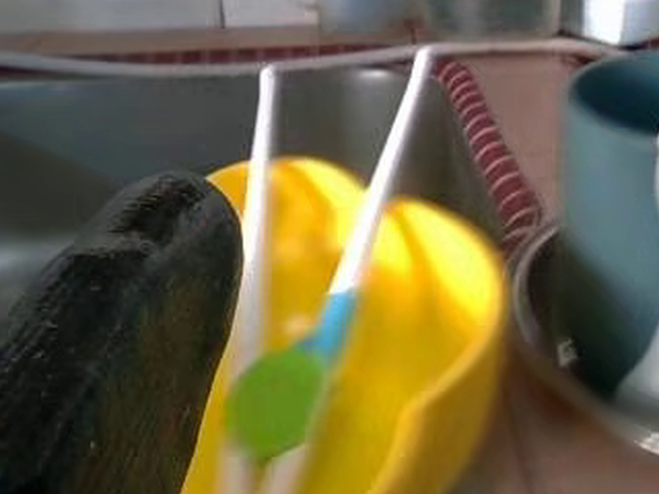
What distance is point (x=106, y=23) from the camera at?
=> 651 millimetres
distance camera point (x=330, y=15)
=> 592 millimetres
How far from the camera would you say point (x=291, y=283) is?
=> 242 millimetres
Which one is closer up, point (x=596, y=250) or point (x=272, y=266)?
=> point (x=596, y=250)
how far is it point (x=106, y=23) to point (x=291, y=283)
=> 475 millimetres
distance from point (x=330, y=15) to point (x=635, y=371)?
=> 434 millimetres
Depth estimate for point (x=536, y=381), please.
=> 257 millimetres
